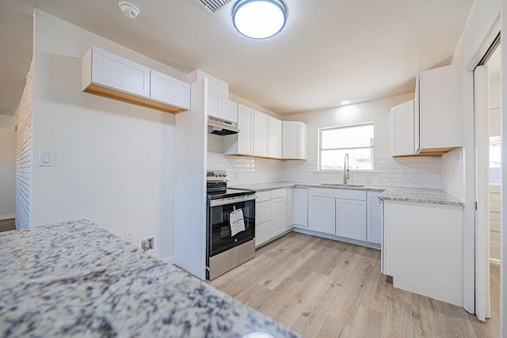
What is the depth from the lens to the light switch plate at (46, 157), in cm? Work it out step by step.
Opposite edges: (46, 151), (46, 167)
Physical size across the line of sight ≈ 12.9 cm
Size in the image = 167 − 151 = 16 px
Focal length ≈ 220 px
Depth = focal length × physical size / size in the image = 220 × 12.9 / 16 = 177.4 cm
